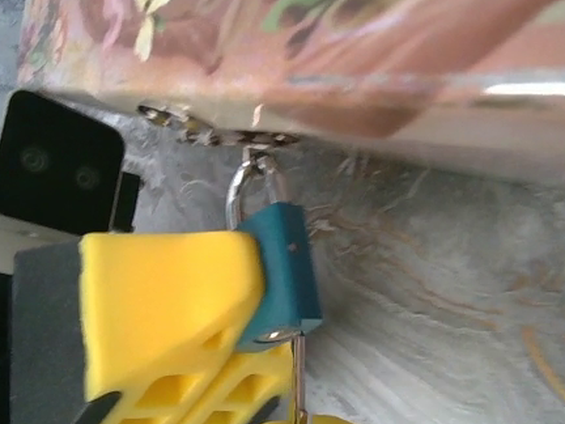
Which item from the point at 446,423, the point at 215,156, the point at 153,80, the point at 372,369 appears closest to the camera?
the point at 153,80

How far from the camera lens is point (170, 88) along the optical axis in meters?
0.088

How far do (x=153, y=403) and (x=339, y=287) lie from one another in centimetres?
8.1

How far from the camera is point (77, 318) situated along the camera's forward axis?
0.331 ft

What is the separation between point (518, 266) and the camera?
12.0 centimetres

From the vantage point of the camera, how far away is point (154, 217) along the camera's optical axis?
292 mm

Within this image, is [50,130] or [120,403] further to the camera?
[50,130]

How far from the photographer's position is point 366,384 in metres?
0.152

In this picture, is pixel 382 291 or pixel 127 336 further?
pixel 382 291

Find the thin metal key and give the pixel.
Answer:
[298,377]

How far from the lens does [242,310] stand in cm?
9.6

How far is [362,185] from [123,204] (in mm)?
87

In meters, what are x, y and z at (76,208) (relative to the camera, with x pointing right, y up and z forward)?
(-0.068, 0.001, 0.171)

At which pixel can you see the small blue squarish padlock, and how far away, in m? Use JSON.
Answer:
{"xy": [281, 272], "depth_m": 0.096}

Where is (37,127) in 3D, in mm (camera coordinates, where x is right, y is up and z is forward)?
(-76, 26, 163)

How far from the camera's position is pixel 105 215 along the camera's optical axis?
0.179 m

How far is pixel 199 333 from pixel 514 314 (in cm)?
7.5

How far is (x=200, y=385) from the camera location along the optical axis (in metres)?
0.104

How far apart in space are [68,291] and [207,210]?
0.140 meters
